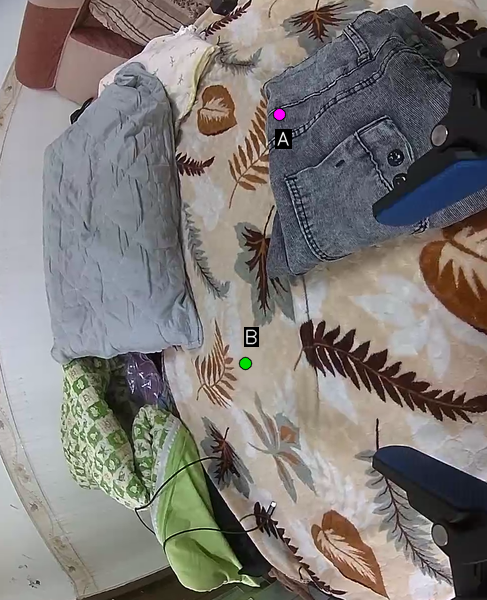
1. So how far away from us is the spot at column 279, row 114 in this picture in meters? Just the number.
0.277
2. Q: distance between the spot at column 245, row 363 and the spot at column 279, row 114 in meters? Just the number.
0.342
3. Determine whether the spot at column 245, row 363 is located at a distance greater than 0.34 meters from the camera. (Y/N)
Y.
